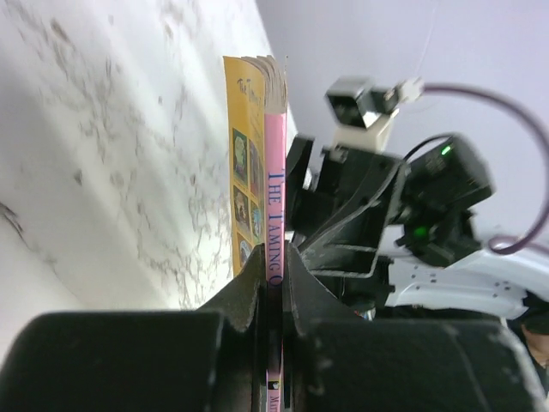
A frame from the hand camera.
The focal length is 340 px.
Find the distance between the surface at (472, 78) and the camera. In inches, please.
about 24.0 inches
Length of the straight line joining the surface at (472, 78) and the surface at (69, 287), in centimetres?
about 69.0 centimetres
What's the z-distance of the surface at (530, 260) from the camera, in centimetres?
about 39.9 centimetres
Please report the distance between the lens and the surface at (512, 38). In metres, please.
about 0.557 metres
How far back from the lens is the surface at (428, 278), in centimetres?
about 50.4 centimetres
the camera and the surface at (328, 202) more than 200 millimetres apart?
yes
